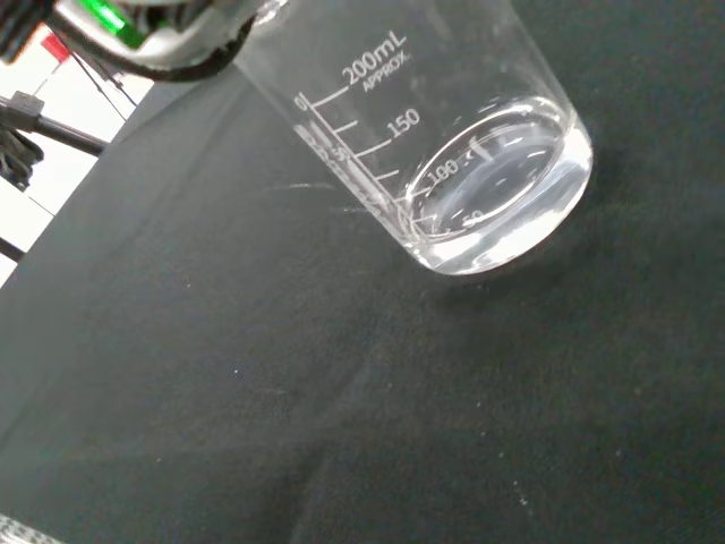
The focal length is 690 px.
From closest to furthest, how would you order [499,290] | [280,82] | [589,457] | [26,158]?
[589,457] → [280,82] → [499,290] → [26,158]

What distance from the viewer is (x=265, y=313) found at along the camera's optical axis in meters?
0.267

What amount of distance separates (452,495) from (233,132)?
1.108ft

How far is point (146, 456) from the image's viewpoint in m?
0.254

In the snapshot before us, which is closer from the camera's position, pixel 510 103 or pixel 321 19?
pixel 321 19

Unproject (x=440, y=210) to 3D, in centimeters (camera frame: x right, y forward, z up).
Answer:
(2.0, 18.8, 1.7)

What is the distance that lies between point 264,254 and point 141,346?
75 mm

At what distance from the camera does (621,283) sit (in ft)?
0.547

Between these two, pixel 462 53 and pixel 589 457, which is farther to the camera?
pixel 462 53

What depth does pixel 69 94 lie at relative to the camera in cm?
434.8

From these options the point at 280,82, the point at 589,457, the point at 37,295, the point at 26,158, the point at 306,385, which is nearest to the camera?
the point at 589,457

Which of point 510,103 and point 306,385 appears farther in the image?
point 306,385

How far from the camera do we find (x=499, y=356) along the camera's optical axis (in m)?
0.176

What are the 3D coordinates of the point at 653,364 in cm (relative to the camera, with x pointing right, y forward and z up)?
(6.1, 14.7, -1.9)

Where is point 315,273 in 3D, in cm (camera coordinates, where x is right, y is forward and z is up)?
(-1.9, 26.2, 0.0)

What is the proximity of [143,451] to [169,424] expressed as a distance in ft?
0.044

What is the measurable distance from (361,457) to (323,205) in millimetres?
138

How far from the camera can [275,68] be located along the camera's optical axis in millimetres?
165

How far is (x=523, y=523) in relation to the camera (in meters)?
0.142

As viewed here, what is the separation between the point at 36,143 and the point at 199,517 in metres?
3.218

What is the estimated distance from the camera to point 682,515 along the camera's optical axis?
4.86 inches

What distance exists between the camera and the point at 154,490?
23.6cm

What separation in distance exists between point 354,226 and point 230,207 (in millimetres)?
118
